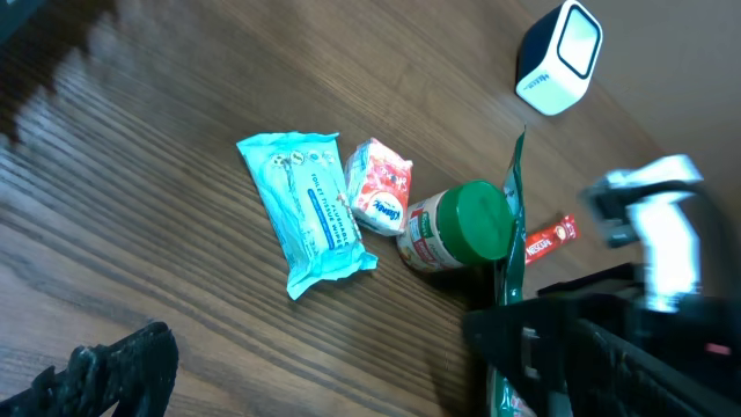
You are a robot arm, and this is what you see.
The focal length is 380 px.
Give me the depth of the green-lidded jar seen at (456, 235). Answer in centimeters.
28.6 centimeters.
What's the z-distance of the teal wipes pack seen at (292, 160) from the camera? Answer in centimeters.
28.4 centimeters.
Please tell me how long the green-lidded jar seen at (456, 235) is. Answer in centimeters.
9.8 centimeters.
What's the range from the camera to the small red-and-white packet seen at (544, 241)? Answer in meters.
0.454 meters.
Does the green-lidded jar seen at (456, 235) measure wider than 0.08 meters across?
No.
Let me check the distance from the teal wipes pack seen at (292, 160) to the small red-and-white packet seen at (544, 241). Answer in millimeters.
328 millimeters.
